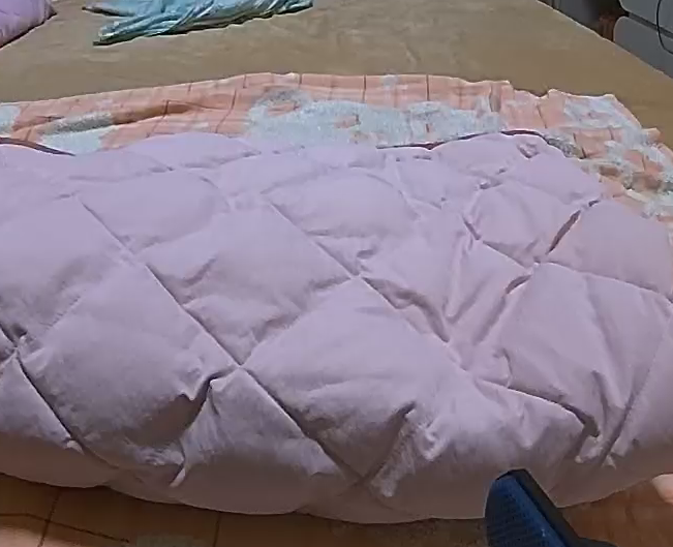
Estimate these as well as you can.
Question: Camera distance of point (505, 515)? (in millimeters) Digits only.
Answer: 108

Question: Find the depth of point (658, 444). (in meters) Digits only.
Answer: 0.221

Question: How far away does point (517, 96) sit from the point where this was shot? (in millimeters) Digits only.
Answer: 789

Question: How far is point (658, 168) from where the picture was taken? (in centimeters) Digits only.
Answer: 62.1

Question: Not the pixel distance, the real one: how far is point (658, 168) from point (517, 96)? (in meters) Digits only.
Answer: 0.232

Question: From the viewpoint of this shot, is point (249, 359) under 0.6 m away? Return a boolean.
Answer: True

